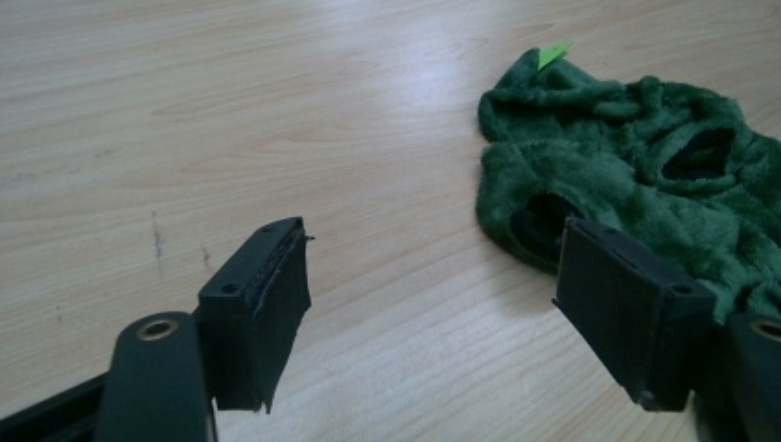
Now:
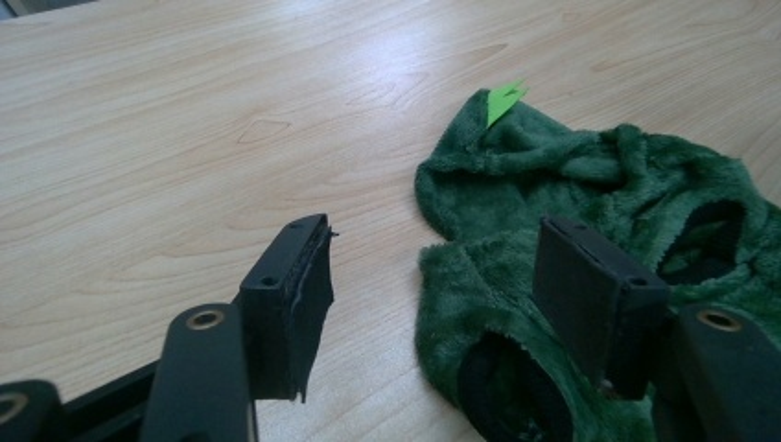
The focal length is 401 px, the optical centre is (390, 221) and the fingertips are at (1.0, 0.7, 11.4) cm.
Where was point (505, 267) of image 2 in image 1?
[548, 160]
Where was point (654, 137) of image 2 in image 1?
[670, 84]
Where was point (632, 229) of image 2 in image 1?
[647, 150]
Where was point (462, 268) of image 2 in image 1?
[515, 160]
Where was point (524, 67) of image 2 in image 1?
[567, 40]
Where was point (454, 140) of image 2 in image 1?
[510, 81]
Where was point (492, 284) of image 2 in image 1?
[537, 171]
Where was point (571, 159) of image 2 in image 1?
[602, 101]
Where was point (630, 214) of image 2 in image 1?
[647, 139]
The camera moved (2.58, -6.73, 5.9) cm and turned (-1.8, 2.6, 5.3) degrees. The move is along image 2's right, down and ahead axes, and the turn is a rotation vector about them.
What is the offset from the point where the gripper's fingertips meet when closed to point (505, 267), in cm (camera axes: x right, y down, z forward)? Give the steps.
In image 1: (548, 160)
Lens distortion: small
Without the rotation = (548, 160) rotated by (1.8, -2.6, -5.3) degrees = (521, 135)
Shift in y = 135 - 267 = -132 px
Pixels from centre = 135 - 221 = -86 px
Depth = (focal length * move down - pixels from centre * move ahead) / shift = (401 * (-6.73) - (-86) * 5.9) / (-132) = (-2698.73 - (-507.4)) / (-132) = -2191.33 / (-132) = 16.6 cm
Right of the camera = (x - centre x) * depth / focal length = (505 - 390) * 16.6 / 401 = 4.8 cm
Down from the camera = (y - centre y) * depth / focal length = (267 - 221) * 16.6 / 401 = 1.9 cm
From the fingertips = (right, down, depth) - fingertips = (4.8, 1.9, 16.6) - (1.0, 0.7, 11.4) = (3.8, 1.2, 5.2) cm
Would closing now pinch that exact spot? no
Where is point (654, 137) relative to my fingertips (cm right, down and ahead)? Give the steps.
In image 1: (670, 84)
Lens distortion: small
Without the rotation = (670, 84) rotated by (1.8, -2.6, -5.3) degrees = (633, 50)
Shift in y = 50 - 137 = -87 px
Pixels from centre = 50 - 221 = -171 px
Depth = (focal length * move down - pixels from centre * move ahead) / shift = (401 * (-6.73) - (-171) * 5.9) / (-87) = (-2698.73 - (-1008.9)) / (-87) = -1689.83 / (-87) = 19.4 cm
Right of the camera = (x - centre x) * depth / focal length = (654 - 390) * 19.4 / 401 = 12.8 cm
Down from the camera = (y - centre y) * depth / focal length = (137 - 221) * 19.4 / 401 = -4.1 cm
From the fingertips = (right, down, depth) - fingertips = (12.8, -4.1, 19.4) - (1.0, 0.7, 11.4) = (11.8, -4.8, 8.0) cm
Would closing now pinch that exact spot? no
